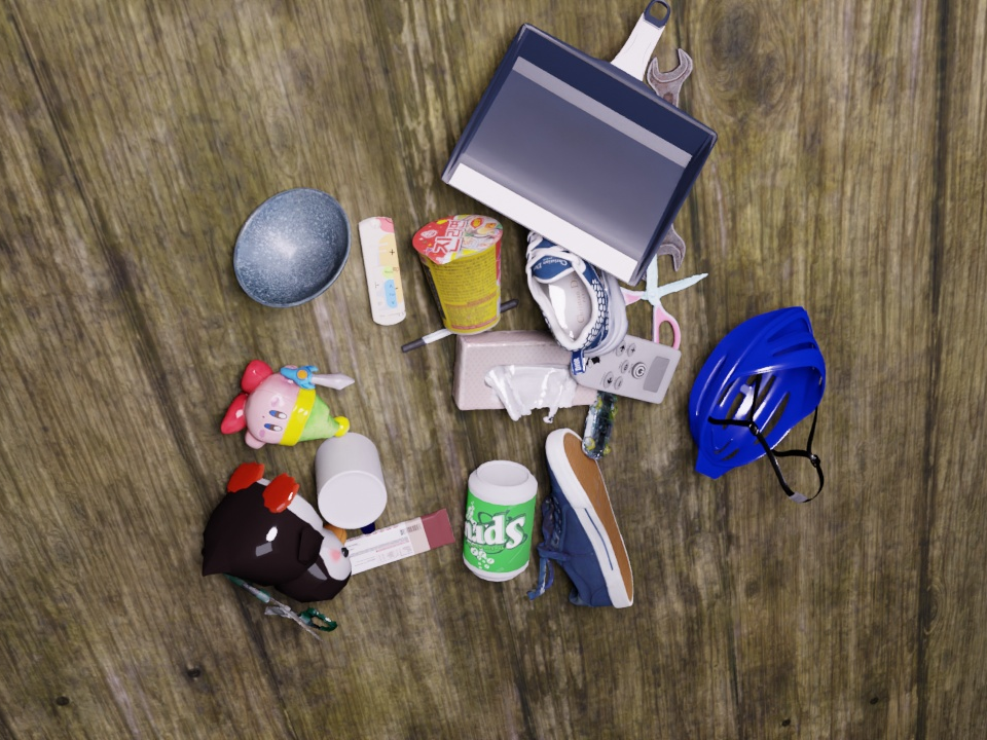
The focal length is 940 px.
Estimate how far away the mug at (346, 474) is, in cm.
113.9
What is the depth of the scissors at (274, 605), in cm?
117.4
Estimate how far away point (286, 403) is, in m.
1.048
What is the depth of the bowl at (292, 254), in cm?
101.8
